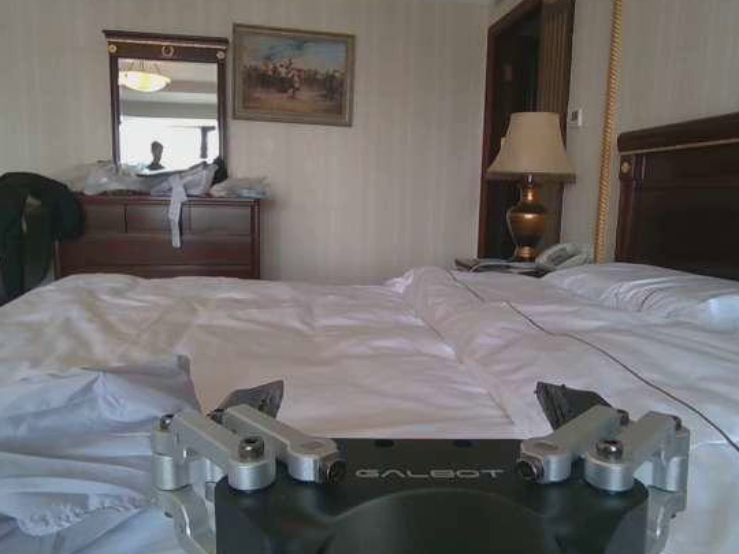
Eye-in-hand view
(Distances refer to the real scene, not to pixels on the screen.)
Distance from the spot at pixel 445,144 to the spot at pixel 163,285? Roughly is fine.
2.7 m
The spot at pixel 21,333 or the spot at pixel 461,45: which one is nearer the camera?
The spot at pixel 21,333
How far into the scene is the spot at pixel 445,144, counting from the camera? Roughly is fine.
3.9 m
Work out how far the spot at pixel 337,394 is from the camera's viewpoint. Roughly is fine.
0.8 m
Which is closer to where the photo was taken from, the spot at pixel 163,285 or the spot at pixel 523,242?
The spot at pixel 163,285
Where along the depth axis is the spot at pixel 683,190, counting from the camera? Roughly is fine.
1.8 m
